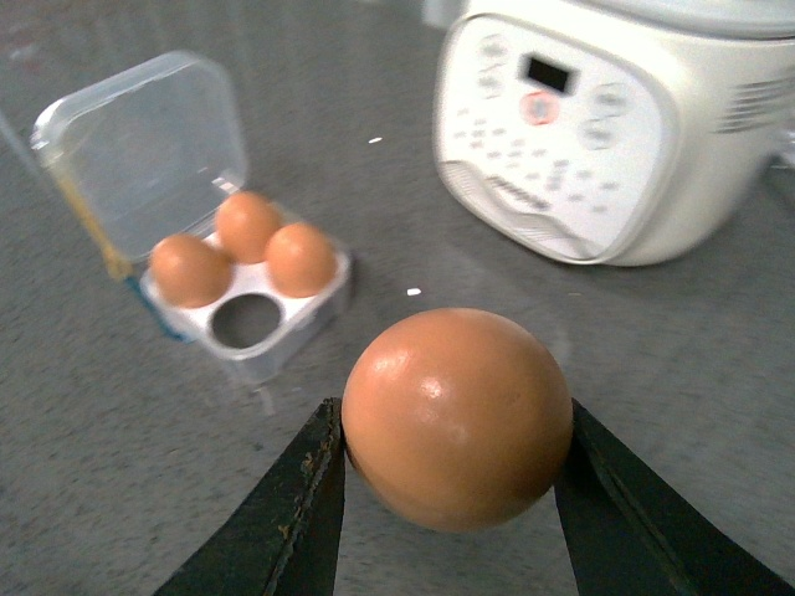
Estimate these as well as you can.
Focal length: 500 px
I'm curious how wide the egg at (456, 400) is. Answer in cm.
3.9
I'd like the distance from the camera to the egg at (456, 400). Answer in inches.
3.1
